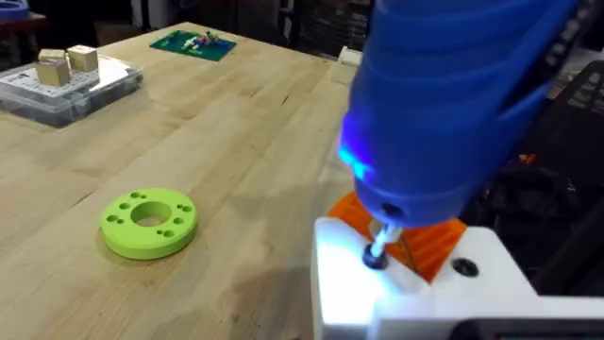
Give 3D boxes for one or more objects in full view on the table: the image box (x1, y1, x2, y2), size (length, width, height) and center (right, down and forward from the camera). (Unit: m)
- lime green plastic disc: [101, 188, 197, 260]; [0.086, 0.080, 0.021]; [-0.151, 0.056, 0.344] m

